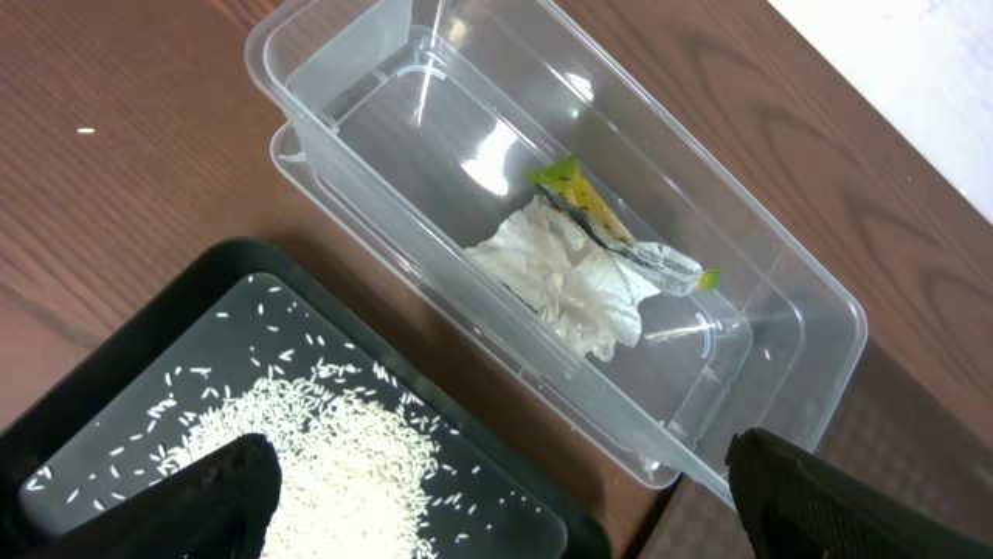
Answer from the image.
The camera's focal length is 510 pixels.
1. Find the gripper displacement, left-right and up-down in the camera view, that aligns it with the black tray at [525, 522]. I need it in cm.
Right by 1.6 cm and down by 19.0 cm.
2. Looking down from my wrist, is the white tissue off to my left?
No.
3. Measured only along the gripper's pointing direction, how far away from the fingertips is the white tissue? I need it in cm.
19.6 cm.
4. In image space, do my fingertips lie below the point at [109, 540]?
No.
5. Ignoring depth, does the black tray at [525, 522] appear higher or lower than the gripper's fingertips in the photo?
Lower.
